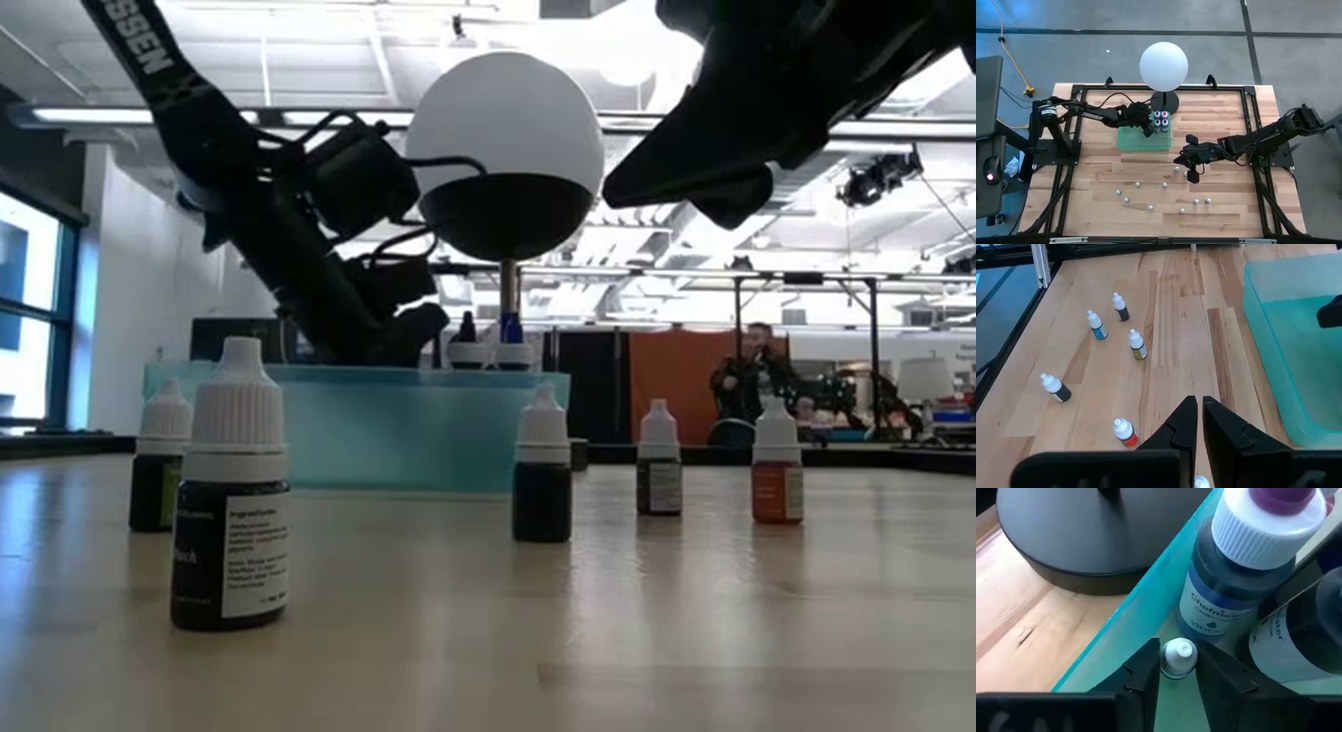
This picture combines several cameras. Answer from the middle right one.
Query: What direction, left or right, puts the gripper in line with the loose bottles seen at column 1139, row 346? Answer in JSON.
Result: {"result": "left"}
Query: In the direction the gripper is pointing, how far off is the loose bottles seen at column 1139, row 346, in cm? Answer in JSON.
Result: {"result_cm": 18.9}
